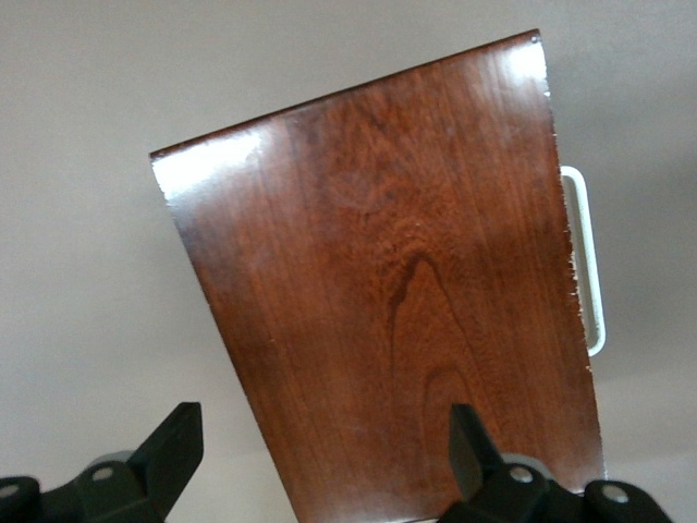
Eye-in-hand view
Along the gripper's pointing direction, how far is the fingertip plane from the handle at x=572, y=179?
That'd be 6.6 in.
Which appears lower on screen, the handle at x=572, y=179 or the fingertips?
In the image, the fingertips appear lower than the handle at x=572, y=179.
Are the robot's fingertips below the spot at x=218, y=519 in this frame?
No.
